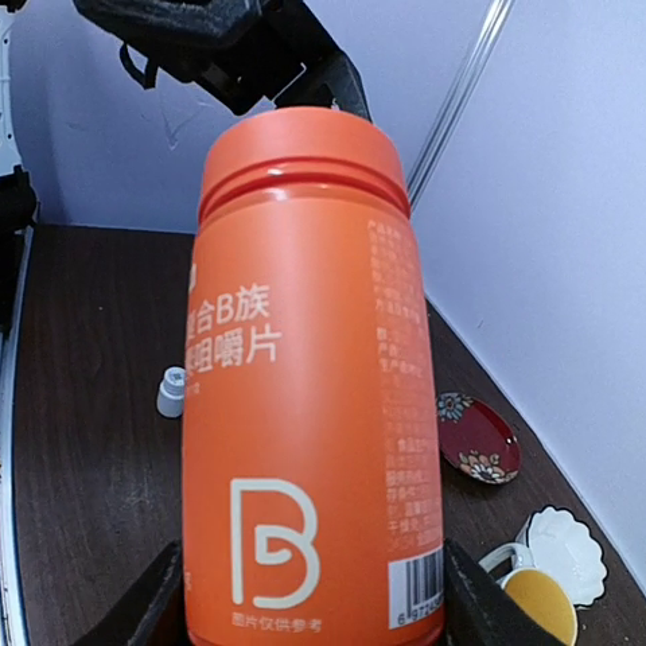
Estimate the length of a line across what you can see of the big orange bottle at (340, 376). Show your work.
Physical size ≈ 4.6 cm
Edge pixels: (187, 376), (431, 376)
Apparent size = 431 − 187 = 244 px
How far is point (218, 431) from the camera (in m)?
0.073
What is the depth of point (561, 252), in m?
0.653
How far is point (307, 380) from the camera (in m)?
0.071
